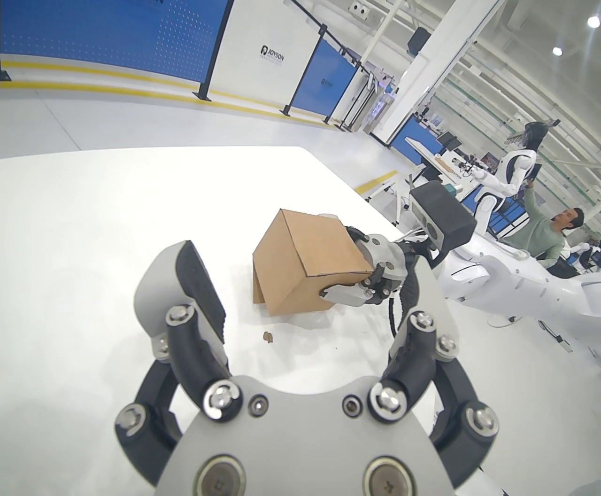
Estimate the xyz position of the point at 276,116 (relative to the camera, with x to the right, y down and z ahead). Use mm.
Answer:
(-413, -1788, 2991)

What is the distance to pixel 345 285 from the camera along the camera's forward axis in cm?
23.1

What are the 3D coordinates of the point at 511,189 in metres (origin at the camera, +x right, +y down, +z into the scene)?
(1.790, -0.520, 1.869)

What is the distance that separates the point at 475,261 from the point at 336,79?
4061 millimetres

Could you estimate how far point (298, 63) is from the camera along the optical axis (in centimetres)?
271.4

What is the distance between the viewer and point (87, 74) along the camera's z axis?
138.9cm

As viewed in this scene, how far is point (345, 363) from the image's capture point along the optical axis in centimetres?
28.3

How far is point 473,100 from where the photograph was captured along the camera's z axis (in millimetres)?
4650

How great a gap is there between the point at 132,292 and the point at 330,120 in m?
4.748

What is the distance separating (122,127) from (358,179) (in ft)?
8.154

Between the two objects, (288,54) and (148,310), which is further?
(288,54)

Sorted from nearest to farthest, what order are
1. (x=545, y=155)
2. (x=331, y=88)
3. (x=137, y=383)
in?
(x=137, y=383) → (x=331, y=88) → (x=545, y=155)

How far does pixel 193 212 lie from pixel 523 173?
2.587 meters

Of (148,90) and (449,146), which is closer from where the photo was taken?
(148,90)

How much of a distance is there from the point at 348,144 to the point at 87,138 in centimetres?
372.4

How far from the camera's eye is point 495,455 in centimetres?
111.7

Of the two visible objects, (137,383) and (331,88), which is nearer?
(137,383)

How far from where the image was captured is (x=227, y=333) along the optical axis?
9.16 inches

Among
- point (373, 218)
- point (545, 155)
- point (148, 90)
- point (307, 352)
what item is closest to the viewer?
point (307, 352)

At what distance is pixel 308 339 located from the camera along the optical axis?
28.0cm

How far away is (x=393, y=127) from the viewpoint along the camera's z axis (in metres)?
4.739

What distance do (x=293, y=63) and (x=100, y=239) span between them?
10.923 ft

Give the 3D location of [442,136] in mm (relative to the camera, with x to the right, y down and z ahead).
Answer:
(2303, -1910, 3728)
